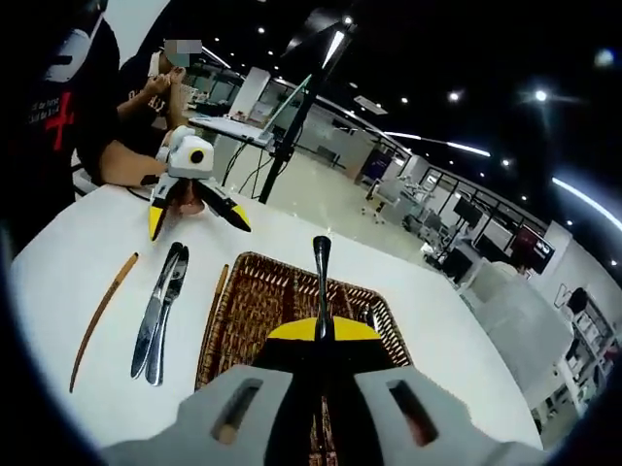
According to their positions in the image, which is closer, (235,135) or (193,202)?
(193,202)

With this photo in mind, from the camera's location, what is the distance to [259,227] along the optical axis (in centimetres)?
44.9

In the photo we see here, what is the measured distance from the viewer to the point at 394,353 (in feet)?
0.826

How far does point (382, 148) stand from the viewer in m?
4.948

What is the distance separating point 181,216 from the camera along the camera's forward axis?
334mm

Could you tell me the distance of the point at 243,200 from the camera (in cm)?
52.3

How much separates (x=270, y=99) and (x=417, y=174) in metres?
4.495

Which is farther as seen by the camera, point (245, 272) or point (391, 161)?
point (391, 161)

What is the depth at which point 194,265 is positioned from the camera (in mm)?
267

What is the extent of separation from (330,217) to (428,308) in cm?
257.0

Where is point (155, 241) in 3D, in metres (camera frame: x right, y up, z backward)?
(-0.272, -0.025, -0.253)

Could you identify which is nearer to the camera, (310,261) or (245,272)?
(245,272)

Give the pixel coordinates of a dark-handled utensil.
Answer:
[321, 282]

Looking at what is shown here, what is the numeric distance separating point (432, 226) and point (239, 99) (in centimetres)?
603.1

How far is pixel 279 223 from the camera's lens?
1.664ft

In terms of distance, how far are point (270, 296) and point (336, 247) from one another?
11.26 inches

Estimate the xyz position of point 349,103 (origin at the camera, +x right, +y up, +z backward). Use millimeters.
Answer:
(725, 3227, -4635)

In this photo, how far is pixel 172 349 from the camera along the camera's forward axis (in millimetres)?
148
